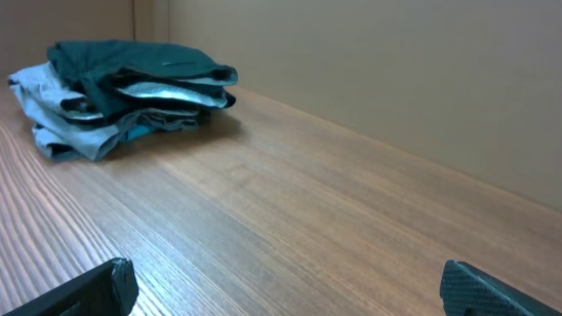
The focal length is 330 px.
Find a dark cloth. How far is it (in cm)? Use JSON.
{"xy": [167, 63], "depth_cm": 60.2}
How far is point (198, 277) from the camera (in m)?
0.313
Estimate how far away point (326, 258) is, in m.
0.359
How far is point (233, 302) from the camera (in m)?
0.294
